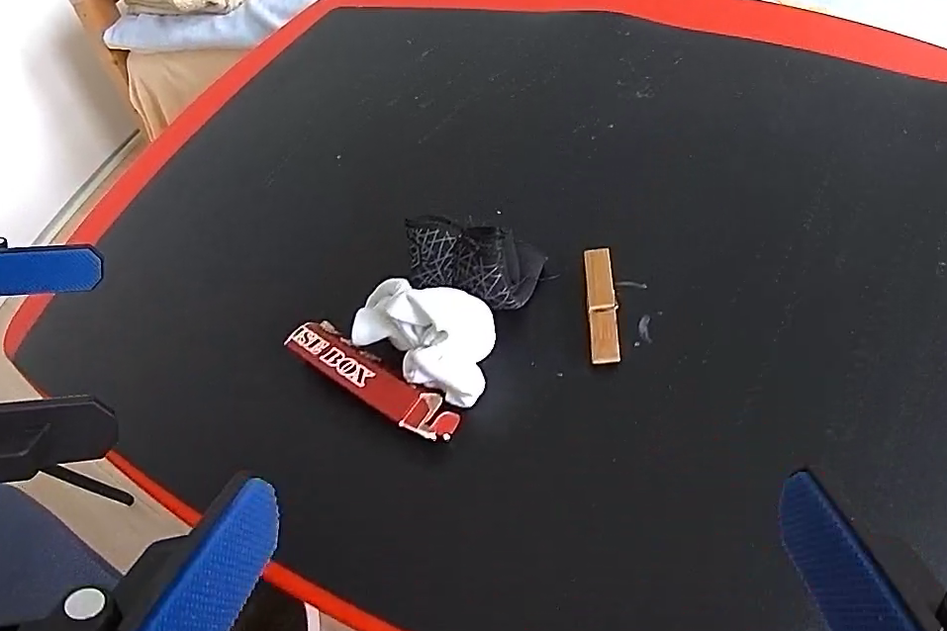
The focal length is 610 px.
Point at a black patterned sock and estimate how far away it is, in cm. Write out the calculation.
Position in the image: (470, 257)
Endpoints: (406, 241), (541, 280)
Apparent span = √((541 − 406)² + (280 − 241)²) = 141 px
True span ≈ 6.6 cm
Depth = focal length × true span / apparent span = 610 × 6.6 / 141 = 28.6 cm
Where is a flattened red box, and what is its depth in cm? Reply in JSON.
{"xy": [366, 378], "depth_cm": 25.6}
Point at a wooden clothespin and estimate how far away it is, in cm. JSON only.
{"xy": [602, 306], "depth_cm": 27.2}
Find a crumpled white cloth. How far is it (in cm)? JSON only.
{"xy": [435, 338], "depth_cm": 24.2}
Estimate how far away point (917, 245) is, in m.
0.279
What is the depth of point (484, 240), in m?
0.266
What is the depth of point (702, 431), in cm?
23.8
